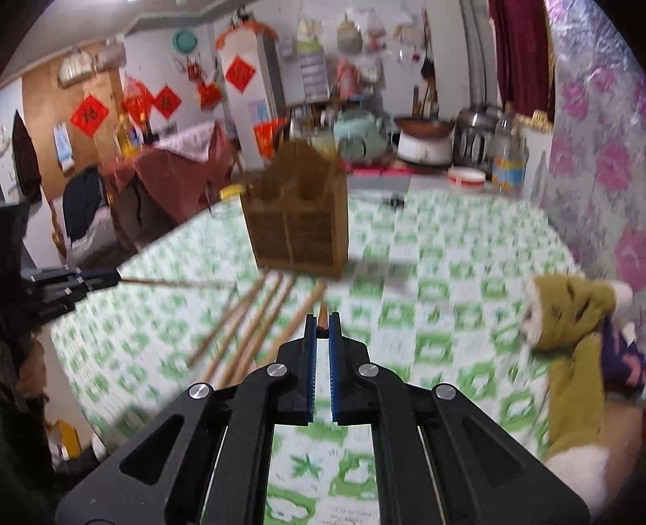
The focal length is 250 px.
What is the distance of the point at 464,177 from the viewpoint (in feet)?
1.975

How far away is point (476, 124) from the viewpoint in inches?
26.63

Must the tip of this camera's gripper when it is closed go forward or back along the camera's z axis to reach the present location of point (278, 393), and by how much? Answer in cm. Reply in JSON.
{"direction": "back", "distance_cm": 5.8}

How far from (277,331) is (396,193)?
54.5 cm

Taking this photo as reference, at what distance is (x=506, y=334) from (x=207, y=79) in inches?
136.12

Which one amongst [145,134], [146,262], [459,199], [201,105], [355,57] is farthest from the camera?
[201,105]

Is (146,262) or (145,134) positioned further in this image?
(145,134)

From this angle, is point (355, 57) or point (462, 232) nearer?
point (462, 232)

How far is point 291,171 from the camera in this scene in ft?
1.174

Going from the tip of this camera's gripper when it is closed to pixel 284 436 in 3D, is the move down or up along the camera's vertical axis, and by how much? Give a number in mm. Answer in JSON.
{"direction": "down", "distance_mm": 119}

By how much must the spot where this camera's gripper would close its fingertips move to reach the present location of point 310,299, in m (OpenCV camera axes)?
(-0.019, 0.019, 0.200)

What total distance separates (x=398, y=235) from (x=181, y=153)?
5.557 feet

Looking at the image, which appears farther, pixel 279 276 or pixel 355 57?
pixel 355 57

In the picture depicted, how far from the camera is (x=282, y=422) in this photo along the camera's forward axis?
0.211 ft

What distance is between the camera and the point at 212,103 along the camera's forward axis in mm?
2418

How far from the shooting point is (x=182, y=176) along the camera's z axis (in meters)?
1.538

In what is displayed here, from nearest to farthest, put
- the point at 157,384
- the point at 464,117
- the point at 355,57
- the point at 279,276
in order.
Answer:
1. the point at 157,384
2. the point at 279,276
3. the point at 464,117
4. the point at 355,57

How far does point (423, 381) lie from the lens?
20.6 centimetres

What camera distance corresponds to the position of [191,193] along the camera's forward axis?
1.685 metres

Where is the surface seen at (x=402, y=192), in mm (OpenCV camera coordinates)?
(231, -193, 684)

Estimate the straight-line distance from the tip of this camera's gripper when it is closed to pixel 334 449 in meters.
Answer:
0.126

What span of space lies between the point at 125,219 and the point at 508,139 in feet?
8.493

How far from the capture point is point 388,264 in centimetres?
37.5

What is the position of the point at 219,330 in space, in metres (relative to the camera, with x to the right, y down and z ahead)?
(-0.136, 0.093, 0.293)

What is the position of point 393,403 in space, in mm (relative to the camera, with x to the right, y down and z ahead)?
(20, 41, 60)

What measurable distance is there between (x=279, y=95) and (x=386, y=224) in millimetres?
2492

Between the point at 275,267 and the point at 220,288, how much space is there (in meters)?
0.097
